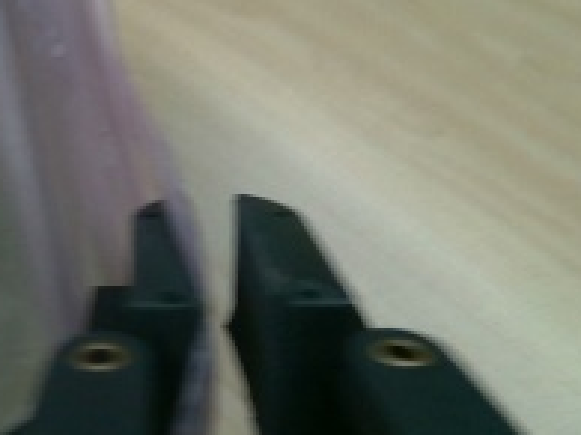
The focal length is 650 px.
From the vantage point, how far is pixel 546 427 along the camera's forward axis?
224mm

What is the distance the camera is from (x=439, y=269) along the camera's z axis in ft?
0.845

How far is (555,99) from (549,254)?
0.081 m

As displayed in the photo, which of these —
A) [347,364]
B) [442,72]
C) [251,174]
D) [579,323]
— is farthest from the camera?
[442,72]

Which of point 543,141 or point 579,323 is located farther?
point 543,141

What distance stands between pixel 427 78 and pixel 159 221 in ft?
0.784

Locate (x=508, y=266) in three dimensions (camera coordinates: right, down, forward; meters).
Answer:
(0.077, 0.018, 0.258)

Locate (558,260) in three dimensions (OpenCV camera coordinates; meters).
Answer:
(0.094, 0.015, 0.259)

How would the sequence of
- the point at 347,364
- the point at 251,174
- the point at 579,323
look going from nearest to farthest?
the point at 347,364, the point at 579,323, the point at 251,174

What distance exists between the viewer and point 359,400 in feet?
0.227

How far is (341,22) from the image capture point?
1.117 ft

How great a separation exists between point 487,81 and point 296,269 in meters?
0.253

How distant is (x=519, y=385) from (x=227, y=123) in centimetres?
15.8

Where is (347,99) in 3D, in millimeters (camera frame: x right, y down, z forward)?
(24, -54, 309)

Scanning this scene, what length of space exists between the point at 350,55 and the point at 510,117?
0.255 feet

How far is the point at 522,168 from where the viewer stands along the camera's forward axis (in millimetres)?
284

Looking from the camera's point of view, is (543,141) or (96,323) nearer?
(96,323)

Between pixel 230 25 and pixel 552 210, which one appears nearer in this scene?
pixel 552 210

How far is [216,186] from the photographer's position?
281 mm

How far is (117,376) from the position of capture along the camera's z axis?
0.063 metres

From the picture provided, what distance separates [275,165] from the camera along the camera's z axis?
28.7 cm

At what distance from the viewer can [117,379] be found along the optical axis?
0.063m
